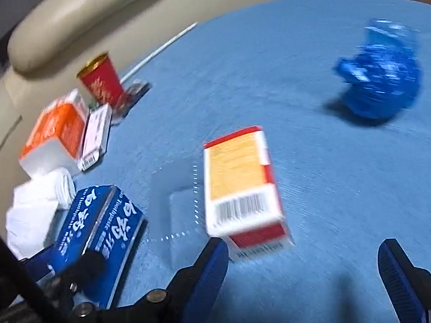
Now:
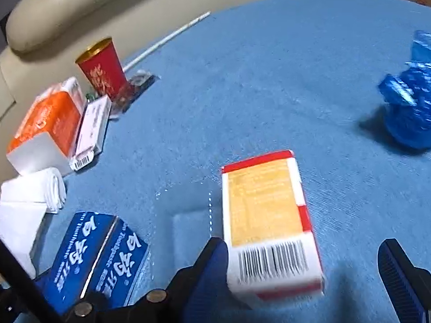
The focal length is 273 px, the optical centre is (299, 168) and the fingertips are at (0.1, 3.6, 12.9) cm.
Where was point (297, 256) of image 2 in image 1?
[262, 202]
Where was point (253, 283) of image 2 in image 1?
[226, 226]
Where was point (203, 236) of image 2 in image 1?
[192, 208]
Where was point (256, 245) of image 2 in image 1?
[229, 198]
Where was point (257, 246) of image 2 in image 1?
[229, 198]
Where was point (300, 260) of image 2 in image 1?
[263, 206]
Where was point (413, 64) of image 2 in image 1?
[367, 47]
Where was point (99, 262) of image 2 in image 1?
[98, 225]
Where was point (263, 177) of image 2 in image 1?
[236, 147]
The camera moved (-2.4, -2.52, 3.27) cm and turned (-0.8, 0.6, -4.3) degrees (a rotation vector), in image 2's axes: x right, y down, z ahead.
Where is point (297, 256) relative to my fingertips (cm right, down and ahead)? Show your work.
Same point in image 1: (262, 202)
Lens distortion: small
With the camera's turn undone = (262, 202) rotated by (0.8, -0.6, 4.3) degrees = (257, 195)
Shift in y = 195 − 256 = -61 px
Pixels from centre = 195 − 168 = 27 px
Depth = (focal length × move down − pixels from centre × move ahead) ÷ shift = (273 × (-2.52) − 27 × 3.27) ÷ (-61) = (-687.96 − 88.29) ÷ (-61) = -776.25 ÷ (-61) = 12.7 cm
Right of the camera = (x − centre x) × depth ÷ focal length = (297 − 299) × 12.7 ÷ 273 = -0.1 cm
Down from the camera = (y − centre y) × depth ÷ focal length = (256 − 168) × 12.7 ÷ 273 = 4.1 cm
From the fingertips = (right, down, depth) − fingertips = (-0.1, 4.1, 12.7) − (0.1, 3.6, 12.9) = (-0.2, 0.5, -0.2) cm
Between the fingers? yes
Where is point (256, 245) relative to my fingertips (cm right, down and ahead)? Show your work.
Same point in image 1: (229, 198)
Lens distortion: small
With the camera's turn undone = (229, 198) rotated by (0.8, -0.6, 4.3) degrees = (224, 189)
Shift in y = 189 − 245 = -56 px
Pixels from centre = 189 − 168 = 21 px
Depth = (focal length × move down − pixels from centre × move ahead) ÷ shift = (273 × (-2.52) − 21 × 3.27) ÷ (-56) = (-687.96 − 68.67) ÷ (-56) = -756.63 ÷ (-56) = 13.5 cm
Right of the camera = (x − centre x) × depth ÷ focal length = (256 − 299) × 13.5 ÷ 273 = -2.1 cm
Down from the camera = (y − centre y) × depth ÷ focal length = (245 − 168) × 13.5 ÷ 273 = 3.8 cm
From the fingertips = (right, down, depth) − fingertips = (-2.1, 3.8, 13.5) − (0.1, 3.6, 12.9) = (-2.2, 0.2, 0.6) cm
Between the fingers? maybe
